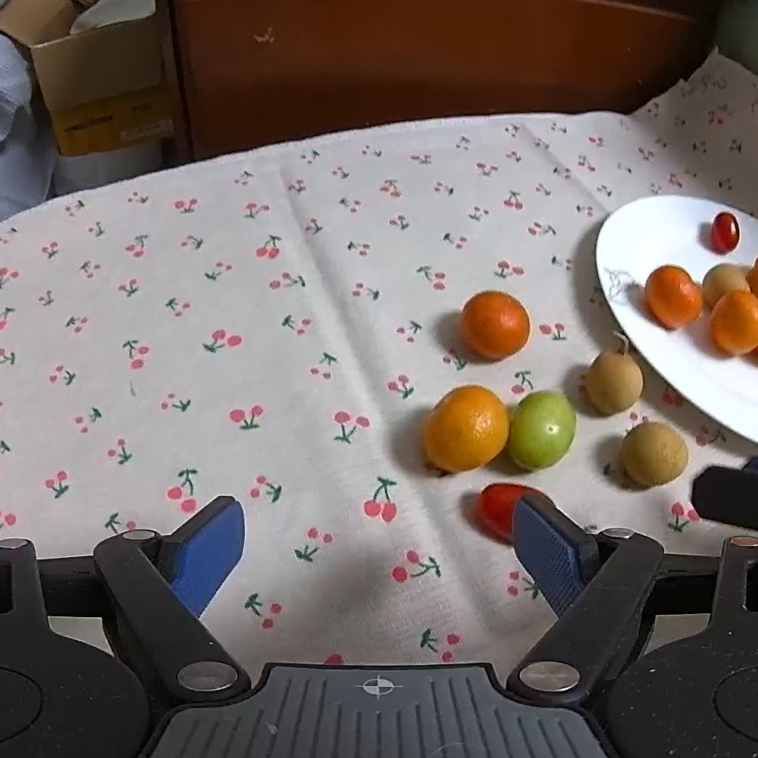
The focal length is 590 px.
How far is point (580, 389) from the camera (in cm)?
26.1
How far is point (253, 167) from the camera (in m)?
0.36
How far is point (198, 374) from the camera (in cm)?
25.6
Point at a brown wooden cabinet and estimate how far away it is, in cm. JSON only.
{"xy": [426, 29], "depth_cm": 37.8}
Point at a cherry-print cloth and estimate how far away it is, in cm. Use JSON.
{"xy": [192, 326], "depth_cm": 27.3}
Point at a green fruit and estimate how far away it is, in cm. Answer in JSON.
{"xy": [541, 428], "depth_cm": 22.2}
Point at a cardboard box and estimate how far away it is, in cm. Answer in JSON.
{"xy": [98, 68], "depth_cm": 44.6}
